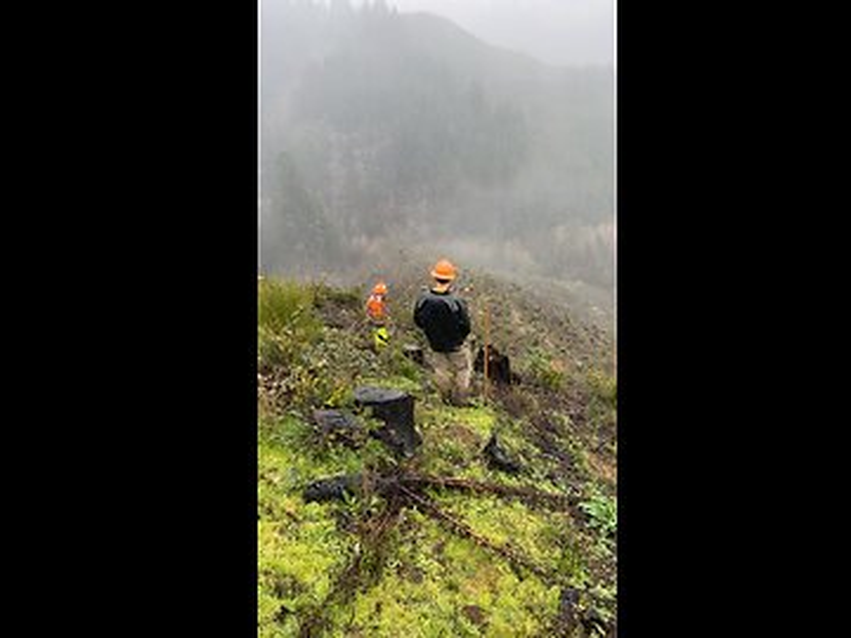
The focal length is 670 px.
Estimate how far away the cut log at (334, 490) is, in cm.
416.4
